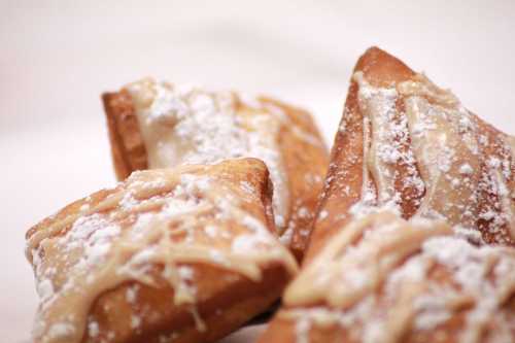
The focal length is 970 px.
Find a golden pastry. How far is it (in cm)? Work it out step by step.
Position in the image: (218, 139)
Edges: (103, 100), (321, 176)
Apparent span = sqrt((321 - 103)^2 + (176 - 100)^2) = 231 px
Physical span ≈ 6.8 cm
Distance = focal length * physical span / apparent span = 970 * 6.8 / 231 = 28.6 cm
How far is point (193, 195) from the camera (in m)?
0.225
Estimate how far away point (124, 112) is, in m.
0.289
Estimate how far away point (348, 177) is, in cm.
24.0
